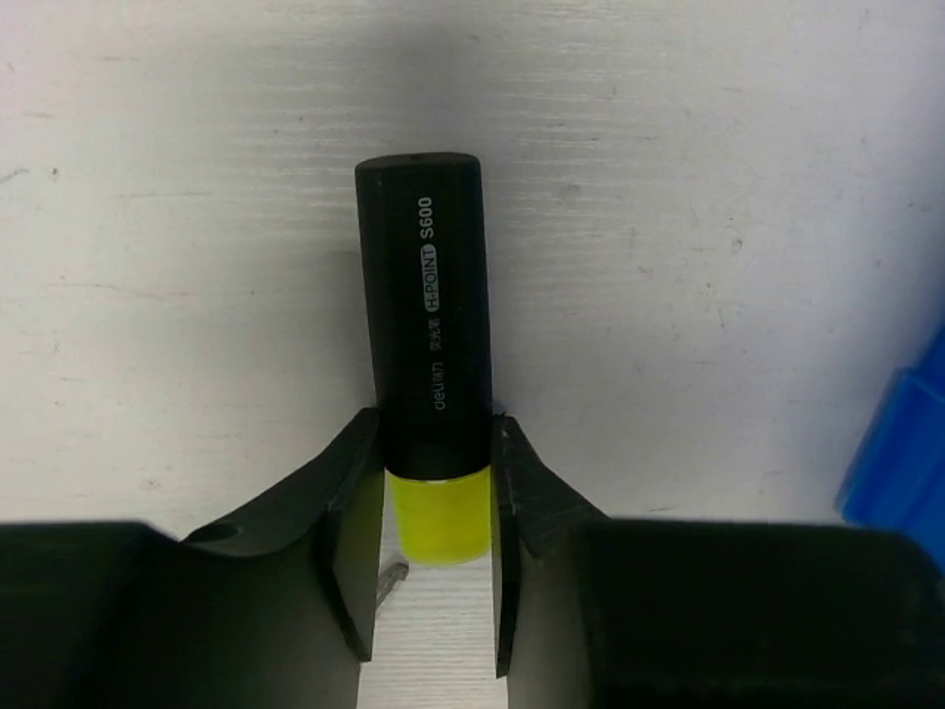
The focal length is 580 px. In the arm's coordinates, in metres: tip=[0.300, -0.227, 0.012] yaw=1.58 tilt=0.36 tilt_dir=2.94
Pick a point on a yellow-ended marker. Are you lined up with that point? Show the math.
Yellow-ended marker: at (418, 200)
Going straight down, the gripper lands at: (440, 425)
Gap right in the image: about -0.003 m
Gap up in the image: about 0.061 m
Image right, in the arm's axes = (cos(yaw), sin(yaw)) = (cos(1.58), sin(1.58)) = (-0.009, 1.000)
Image up, in the arm's axes = (-sin(yaw), cos(yaw)) = (-1.000, -0.009)
Move = gap right * image right + gap up * image up = -0.003 * (-0.009, 1.000) + 0.061 * (-1.000, -0.009) = (-0.061, -0.004) m
New position = tip + move = (0.300, -0.227) + (-0.061, -0.004) = (0.239, -0.231) m
Length of the move = sqrt((-0.061)^2 + (-0.004)^2) = 0.061 m
Lined up (within 0.02 m)? 0.061 >= 0.02, so no
